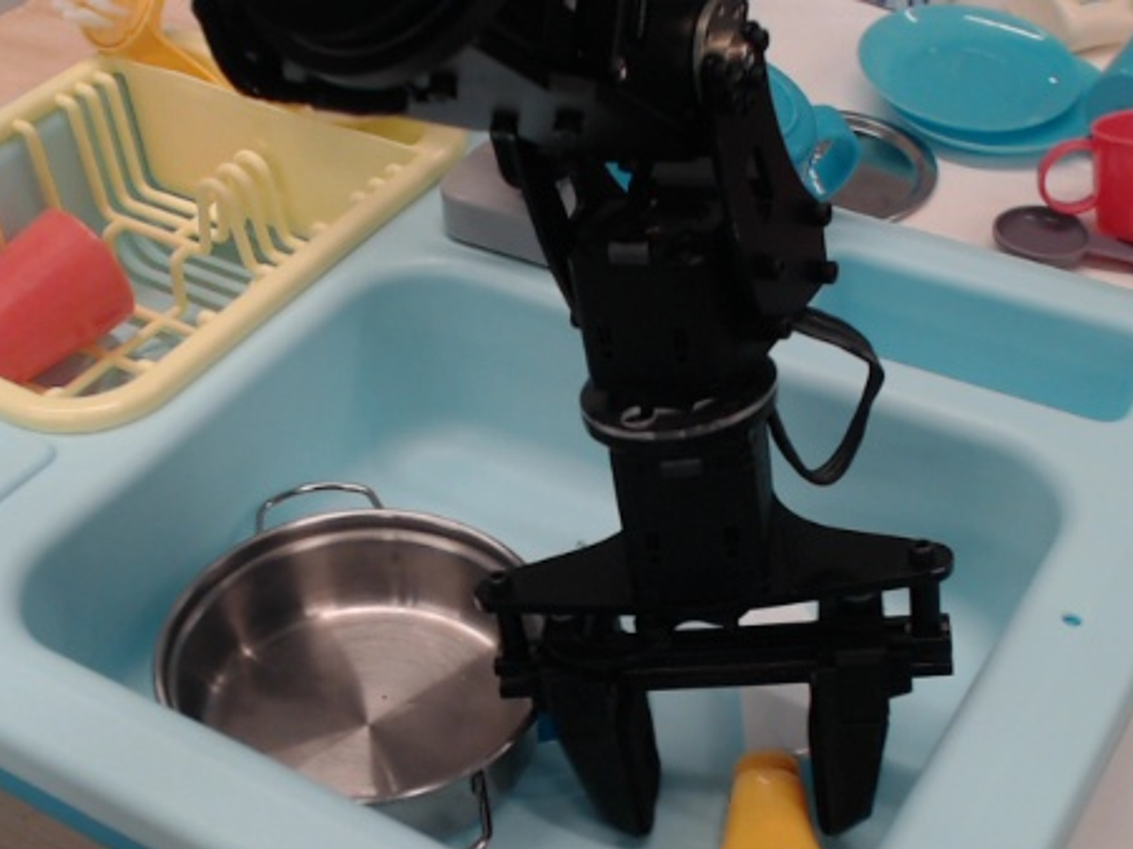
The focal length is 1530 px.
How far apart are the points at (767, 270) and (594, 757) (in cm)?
11.9
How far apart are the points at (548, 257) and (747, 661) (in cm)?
9.9
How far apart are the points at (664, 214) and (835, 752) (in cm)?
12.3
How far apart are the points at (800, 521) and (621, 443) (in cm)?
6.2
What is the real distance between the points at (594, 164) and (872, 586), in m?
0.103
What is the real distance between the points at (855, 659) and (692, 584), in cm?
3.8
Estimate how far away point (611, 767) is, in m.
0.346
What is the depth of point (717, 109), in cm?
25.6
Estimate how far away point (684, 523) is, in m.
0.311
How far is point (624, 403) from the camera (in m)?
0.301
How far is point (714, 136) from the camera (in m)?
0.259
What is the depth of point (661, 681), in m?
0.342
